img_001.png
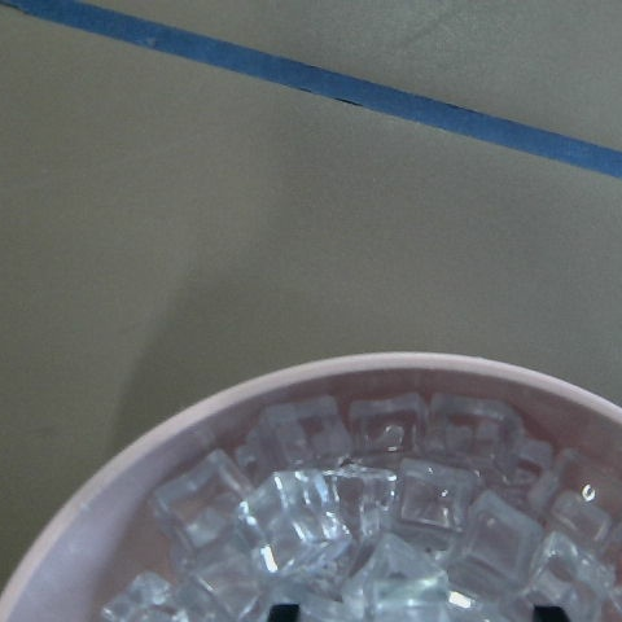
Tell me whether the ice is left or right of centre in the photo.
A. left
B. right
A
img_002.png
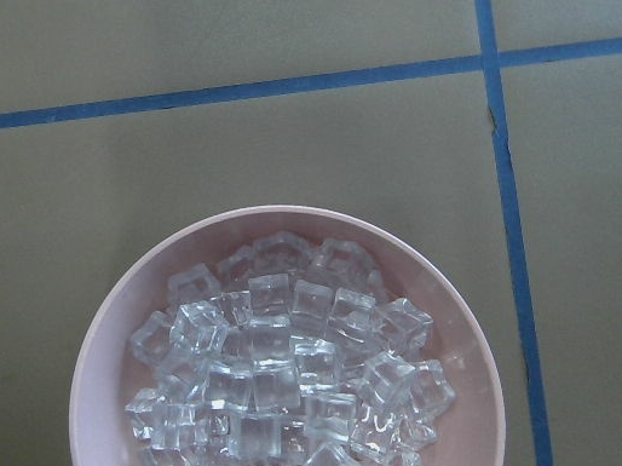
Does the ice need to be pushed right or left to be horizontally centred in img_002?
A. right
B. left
A
